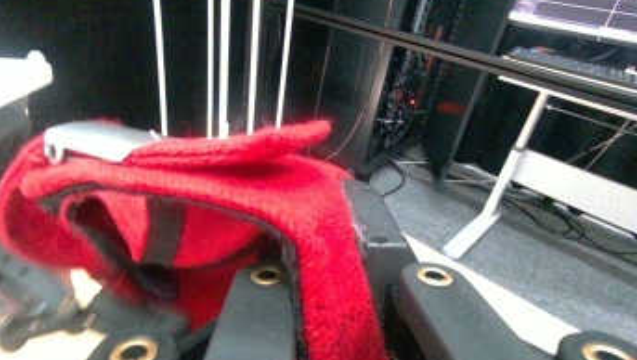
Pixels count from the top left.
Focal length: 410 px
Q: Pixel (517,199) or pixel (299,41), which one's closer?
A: pixel (299,41)
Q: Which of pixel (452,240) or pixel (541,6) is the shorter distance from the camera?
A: pixel (541,6)
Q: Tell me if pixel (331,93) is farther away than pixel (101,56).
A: yes
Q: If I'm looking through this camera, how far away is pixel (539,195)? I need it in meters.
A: 2.12 meters
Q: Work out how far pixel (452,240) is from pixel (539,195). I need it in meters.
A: 0.72 meters
